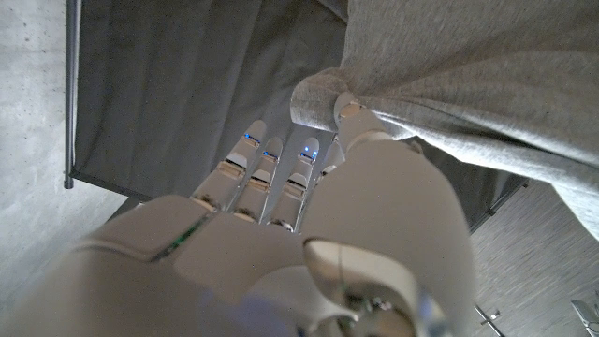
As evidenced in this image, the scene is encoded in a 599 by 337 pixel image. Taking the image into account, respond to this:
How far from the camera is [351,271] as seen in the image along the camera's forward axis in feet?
0.152

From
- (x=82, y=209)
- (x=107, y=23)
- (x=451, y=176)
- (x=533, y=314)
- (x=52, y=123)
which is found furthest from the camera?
(x=533, y=314)

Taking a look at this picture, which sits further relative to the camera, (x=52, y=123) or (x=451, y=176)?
(x=451, y=176)

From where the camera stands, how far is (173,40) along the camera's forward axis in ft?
1.821

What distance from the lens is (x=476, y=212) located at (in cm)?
91.9

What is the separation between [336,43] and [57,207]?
49.31 inches

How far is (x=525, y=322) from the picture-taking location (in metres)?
1.331

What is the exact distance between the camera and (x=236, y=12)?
0.535 meters

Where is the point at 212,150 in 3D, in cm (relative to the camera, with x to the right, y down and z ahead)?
(-27.9, -7.3, 69.7)

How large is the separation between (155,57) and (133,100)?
144 millimetres

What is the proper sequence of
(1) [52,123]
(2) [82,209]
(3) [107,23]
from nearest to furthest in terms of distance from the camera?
1. (3) [107,23]
2. (1) [52,123]
3. (2) [82,209]

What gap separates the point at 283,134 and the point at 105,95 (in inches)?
20.85

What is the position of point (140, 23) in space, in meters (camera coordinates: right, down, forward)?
(-0.400, -0.357, 0.535)

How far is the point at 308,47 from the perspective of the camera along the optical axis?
0.579 m

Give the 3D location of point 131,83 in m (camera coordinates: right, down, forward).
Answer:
(-0.473, -0.239, 0.596)

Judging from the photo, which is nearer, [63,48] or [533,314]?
[63,48]

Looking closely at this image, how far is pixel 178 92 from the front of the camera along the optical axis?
0.612 m

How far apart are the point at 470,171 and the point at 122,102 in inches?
49.11

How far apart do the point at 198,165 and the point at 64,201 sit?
70.4cm

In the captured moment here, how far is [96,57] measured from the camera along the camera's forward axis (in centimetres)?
56.4

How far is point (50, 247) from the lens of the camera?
98.9cm

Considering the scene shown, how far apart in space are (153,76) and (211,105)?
0.169 metres

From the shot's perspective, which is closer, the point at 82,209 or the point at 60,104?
the point at 60,104
